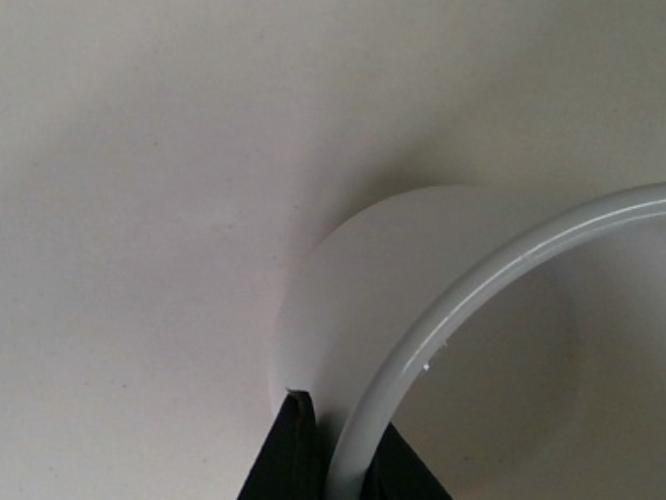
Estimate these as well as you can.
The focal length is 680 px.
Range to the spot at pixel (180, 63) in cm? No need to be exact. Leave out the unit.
17
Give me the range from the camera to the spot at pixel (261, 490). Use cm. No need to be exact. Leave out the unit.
7
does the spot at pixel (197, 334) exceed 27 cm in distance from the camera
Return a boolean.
false
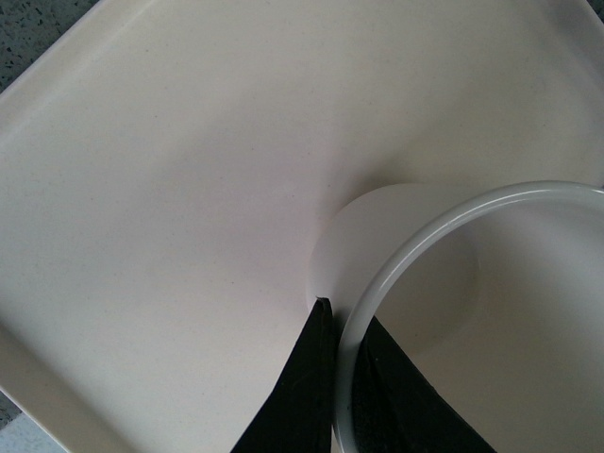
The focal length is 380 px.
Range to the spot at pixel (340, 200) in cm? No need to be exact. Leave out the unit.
17
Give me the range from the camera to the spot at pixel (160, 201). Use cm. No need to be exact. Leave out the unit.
17
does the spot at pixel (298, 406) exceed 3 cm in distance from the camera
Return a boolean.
true
